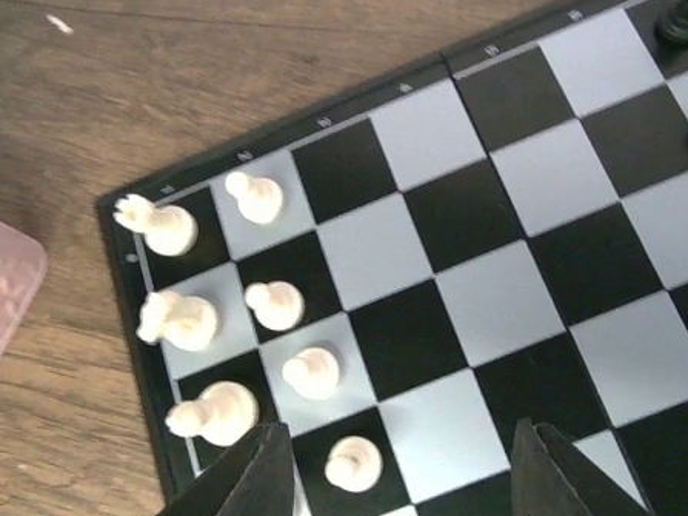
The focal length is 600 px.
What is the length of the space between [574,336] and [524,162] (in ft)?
0.195

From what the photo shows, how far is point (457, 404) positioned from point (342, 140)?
3.89 inches

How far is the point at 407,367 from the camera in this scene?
19.2cm

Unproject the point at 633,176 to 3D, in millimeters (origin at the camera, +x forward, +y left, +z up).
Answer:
(187, -94, 26)

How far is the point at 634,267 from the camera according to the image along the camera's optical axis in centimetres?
18.1

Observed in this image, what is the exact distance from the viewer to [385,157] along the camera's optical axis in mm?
209

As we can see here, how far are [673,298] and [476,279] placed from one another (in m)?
0.060

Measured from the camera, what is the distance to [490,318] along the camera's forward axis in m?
0.188

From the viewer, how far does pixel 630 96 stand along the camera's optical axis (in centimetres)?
19.3

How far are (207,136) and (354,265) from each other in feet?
0.297

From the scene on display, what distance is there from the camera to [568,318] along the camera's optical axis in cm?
18.3

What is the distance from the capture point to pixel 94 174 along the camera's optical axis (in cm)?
25.6

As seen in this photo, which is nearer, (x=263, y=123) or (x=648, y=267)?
(x=648, y=267)

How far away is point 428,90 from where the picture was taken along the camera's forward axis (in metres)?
0.211

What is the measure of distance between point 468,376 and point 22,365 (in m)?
0.175

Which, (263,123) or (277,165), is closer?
(277,165)

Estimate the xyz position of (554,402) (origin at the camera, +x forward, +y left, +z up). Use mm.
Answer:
(178, -64, -44)

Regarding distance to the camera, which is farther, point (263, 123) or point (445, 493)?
point (263, 123)

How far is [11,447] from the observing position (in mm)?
238

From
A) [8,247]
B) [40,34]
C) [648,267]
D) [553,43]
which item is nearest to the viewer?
[648,267]

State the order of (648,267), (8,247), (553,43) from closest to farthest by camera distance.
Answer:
1. (648,267)
2. (553,43)
3. (8,247)

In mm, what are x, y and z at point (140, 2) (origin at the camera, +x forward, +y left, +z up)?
(271, 90, 114)

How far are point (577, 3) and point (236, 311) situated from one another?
16.2 centimetres
